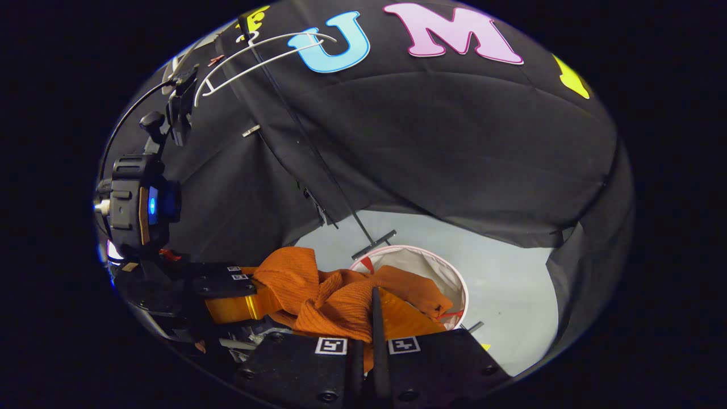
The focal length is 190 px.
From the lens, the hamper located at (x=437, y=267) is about 0.491 m away.
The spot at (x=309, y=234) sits 1.321 m from the camera.
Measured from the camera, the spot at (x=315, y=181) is 1.112 m away.
